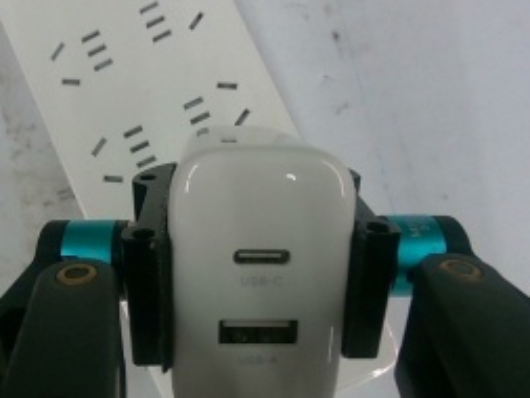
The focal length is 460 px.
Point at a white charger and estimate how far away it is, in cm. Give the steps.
Pixel: (262, 200)
Edge pixels: (174, 277), (346, 277)
Apparent size = 346 - 174 = 172 px
Physical size ≈ 3.4 cm
Depth = focal length · physical size / apparent size = 460 · 3.4 / 172 = 9.1 cm
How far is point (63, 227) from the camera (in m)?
0.10
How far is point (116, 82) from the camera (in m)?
0.17
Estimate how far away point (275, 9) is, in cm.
20.1
